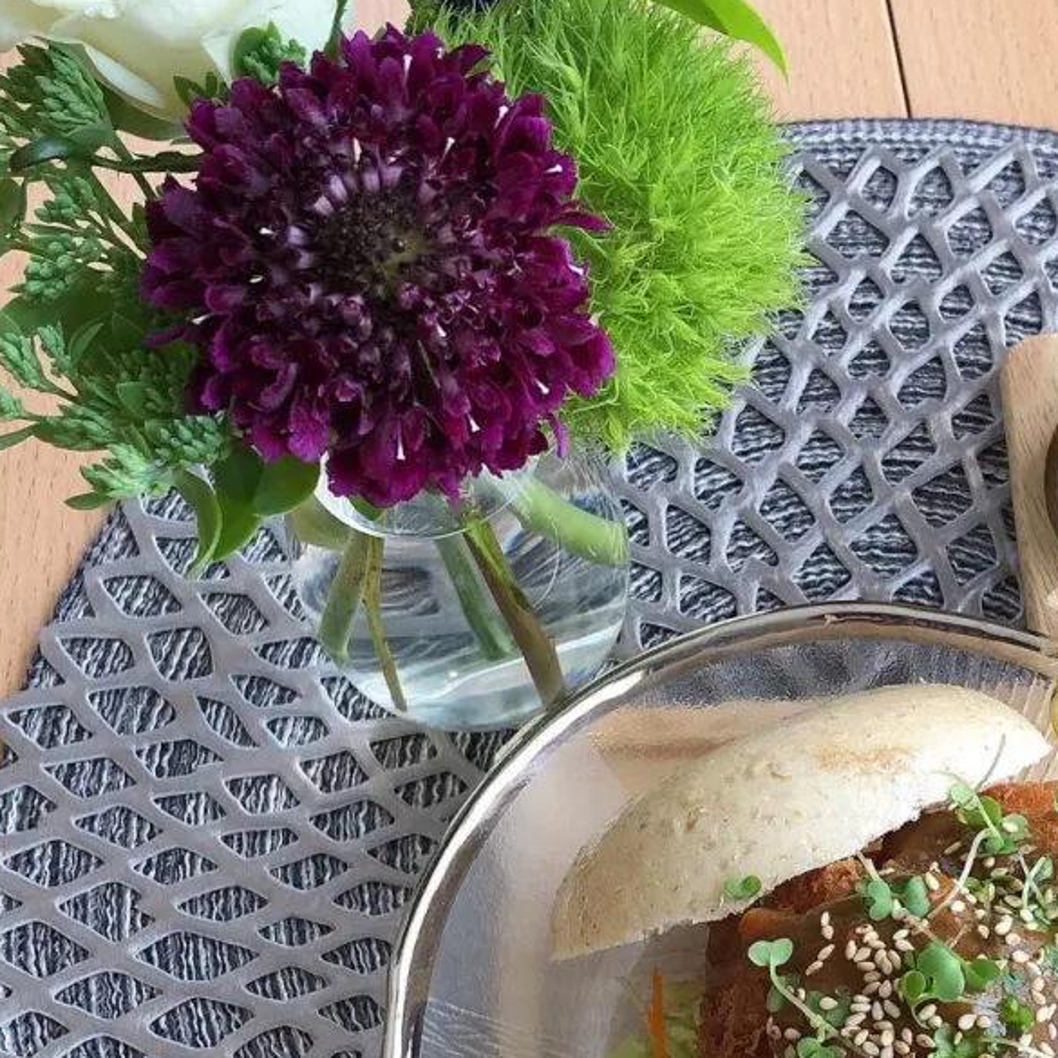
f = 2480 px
1. If I'm looking through this camera, how far away is the spot at pixel x=315, y=894? (Unit: meters)
0.564
2. So how far away from us is the glass plate at pixel x=594, y=1004 in this picture? (Unit: meters)
0.546
3. How far is the glass flower vase at pixel x=469, y=594 from me, looking through this camera? (Unit: meters)
0.523
4. Estimate the camera's range to the spot at pixel x=353, y=418. (Unit: meters)
0.413
5. What is the distance between the camera and the spot at pixel x=512, y=326? (Unit: meters)
0.413
6. How far away from the viewer does the spot at pixel x=514, y=847 sit? (Unit: meters)
0.536
